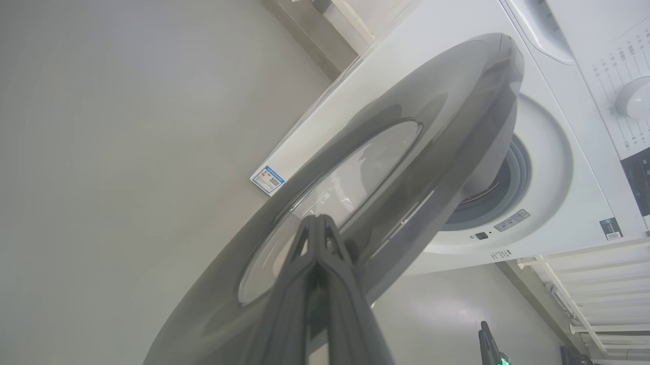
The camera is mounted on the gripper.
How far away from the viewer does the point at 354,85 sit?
44.5cm
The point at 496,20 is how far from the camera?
31.0cm
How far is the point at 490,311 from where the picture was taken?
144.6cm
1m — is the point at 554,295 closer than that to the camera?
no
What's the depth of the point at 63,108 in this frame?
56.5cm
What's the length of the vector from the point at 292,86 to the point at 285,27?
37.1cm
